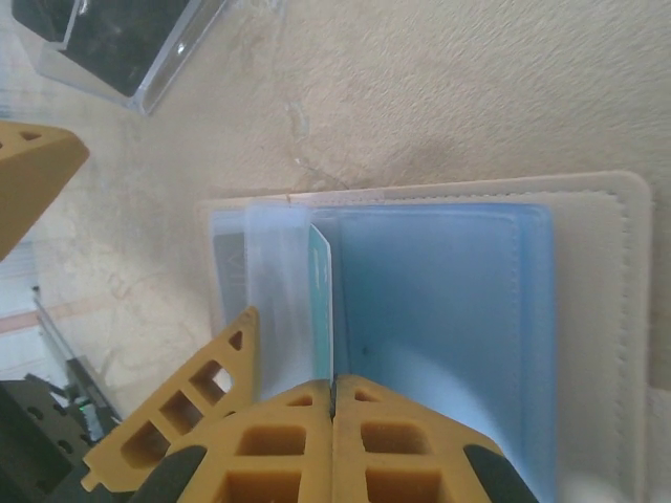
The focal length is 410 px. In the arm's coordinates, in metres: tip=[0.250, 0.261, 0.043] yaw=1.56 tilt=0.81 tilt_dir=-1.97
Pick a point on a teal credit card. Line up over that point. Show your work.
Teal credit card: pixel (323, 299)
Spot straight below the gripper: (412, 356)
Error right in the picture ≈ -0.029 m
Error up in the picture ≈ 0.012 m
Picture right, in the arm's axes = (cos(yaw), sin(yaw)) = (cos(1.56), sin(1.56)) = (0.011, 1.000)
Picture up, in the arm's axes = (-sin(yaw), cos(yaw)) = (-1.000, 0.011)
Move = error right · picture right + error up · picture up = -0.029 · (0.011, 1.000) + 0.012 · (-1.000, 0.011) = (-0.012, -0.029) m
Target = tip + move = (0.250, 0.261) + (-0.012, -0.029) = (0.238, 0.232) m
Distance to move = √((-0.012)² + (-0.029)²) = 0.031 m
Lined up before moving (within 0.02 m)? 0.031 ≥ 0.02, so no
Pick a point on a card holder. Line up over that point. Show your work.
Card holder: pixel (587, 272)
Spot straight below the gripper: (412, 356)
Error right in the picture ≈ 0.040 m
Error up in the picture ≈ 0.031 m
Picture right, in the arm's axes = (cos(yaw), sin(yaw)) = (cos(1.56), sin(1.56)) = (0.011, 1.000)
Picture up, in the arm's axes = (-sin(yaw), cos(yaw)) = (-1.000, 0.011)
Move = error right · picture right + error up · picture up = 0.040 · (0.011, 1.000) + 0.031 · (-1.000, 0.011) = (-0.031, 0.040) m
Target = tip + move = (0.250, 0.261) + (-0.031, 0.040) = (0.219, 0.301) m
Distance to move = √((-0.031)² + 0.040²) = 0.051 m
Lined up before moving (within 0.02 m)? 0.051 ≥ 0.02, so no
